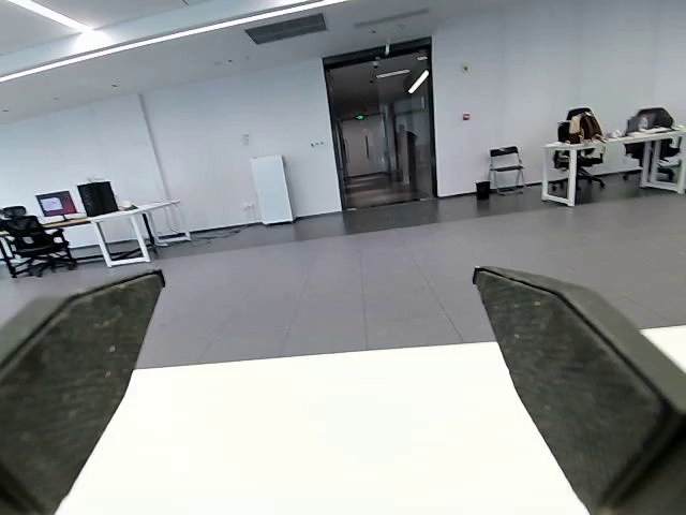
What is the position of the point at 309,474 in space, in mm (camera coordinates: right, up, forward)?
(-26, -195, 305)

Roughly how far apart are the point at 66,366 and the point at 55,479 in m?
0.019

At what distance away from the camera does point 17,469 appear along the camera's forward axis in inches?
1.91

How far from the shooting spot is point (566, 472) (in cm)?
6.4

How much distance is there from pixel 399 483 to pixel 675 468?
0.290 m

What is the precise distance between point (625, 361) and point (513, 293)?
2.9 cm

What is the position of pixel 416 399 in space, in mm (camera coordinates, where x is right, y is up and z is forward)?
(92, -154, 376)

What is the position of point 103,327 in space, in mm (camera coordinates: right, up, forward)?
(-52, -14, 72)

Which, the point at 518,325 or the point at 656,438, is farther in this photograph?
the point at 518,325

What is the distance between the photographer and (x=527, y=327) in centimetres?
7.4

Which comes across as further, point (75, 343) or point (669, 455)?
point (75, 343)

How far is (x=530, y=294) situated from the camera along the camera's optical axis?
0.238ft

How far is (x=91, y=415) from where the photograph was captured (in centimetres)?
6.7

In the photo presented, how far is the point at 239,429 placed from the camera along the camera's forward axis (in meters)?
0.374

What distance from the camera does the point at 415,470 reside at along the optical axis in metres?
0.293

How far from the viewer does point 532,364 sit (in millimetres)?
73

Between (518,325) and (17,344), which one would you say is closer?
(17,344)

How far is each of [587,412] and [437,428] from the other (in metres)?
0.314

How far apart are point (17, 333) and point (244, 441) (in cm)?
35.3

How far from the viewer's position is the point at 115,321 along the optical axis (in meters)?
0.077
